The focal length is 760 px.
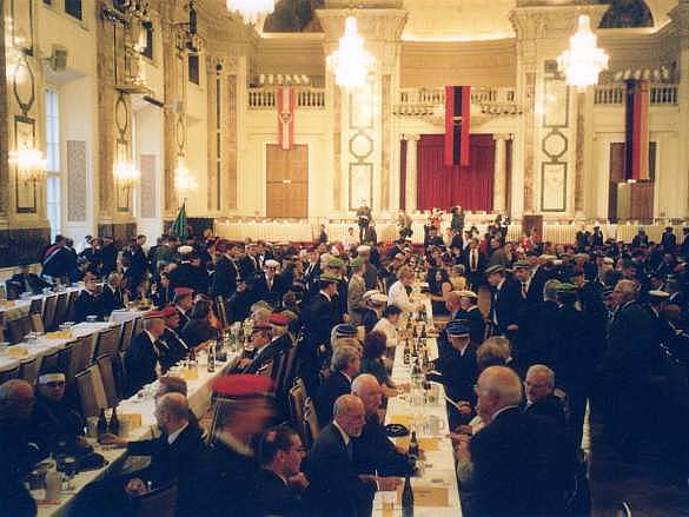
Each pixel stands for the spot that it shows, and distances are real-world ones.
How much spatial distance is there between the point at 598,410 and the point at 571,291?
1.87 m

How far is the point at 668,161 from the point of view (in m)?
24.6

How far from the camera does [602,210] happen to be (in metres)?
25.4

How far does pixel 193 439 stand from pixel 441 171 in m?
22.8

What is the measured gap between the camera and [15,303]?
10.3 meters

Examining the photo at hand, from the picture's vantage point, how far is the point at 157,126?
19.6m

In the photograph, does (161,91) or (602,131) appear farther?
(602,131)

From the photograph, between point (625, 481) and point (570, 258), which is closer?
point (625, 481)

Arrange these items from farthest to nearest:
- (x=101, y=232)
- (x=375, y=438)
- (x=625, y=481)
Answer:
1. (x=101, y=232)
2. (x=625, y=481)
3. (x=375, y=438)

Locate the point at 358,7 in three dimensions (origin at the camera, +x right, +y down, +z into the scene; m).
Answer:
(0.45, -7.96, 24.09)

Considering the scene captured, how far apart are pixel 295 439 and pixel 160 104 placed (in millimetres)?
16353

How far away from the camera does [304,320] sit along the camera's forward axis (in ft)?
26.9

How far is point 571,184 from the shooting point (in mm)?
23860

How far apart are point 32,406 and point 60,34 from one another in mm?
11044

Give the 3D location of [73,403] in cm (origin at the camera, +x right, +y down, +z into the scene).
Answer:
(-205, 110, 579)

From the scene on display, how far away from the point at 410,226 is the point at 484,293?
19.9ft

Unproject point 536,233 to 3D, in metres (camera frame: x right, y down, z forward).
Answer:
(4.91, -0.63, 19.37)

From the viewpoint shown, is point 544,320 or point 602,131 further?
point 602,131

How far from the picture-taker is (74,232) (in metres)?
15.4

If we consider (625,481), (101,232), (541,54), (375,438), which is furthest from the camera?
(541,54)

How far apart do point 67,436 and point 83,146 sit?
1149 centimetres

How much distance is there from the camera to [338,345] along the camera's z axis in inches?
231

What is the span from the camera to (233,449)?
11.7 feet
